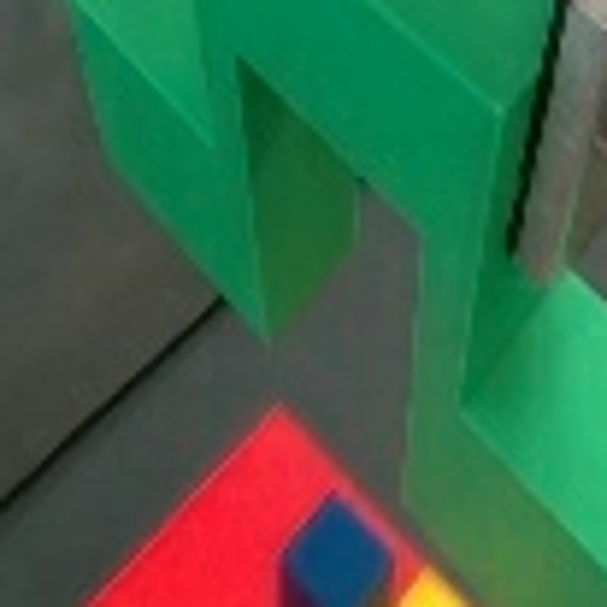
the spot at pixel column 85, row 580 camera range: 17 inches
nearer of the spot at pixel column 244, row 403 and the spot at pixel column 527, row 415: the spot at pixel column 527, row 415
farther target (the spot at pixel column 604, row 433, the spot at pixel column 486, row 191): the spot at pixel column 604, row 433
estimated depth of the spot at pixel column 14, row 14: 18 inches
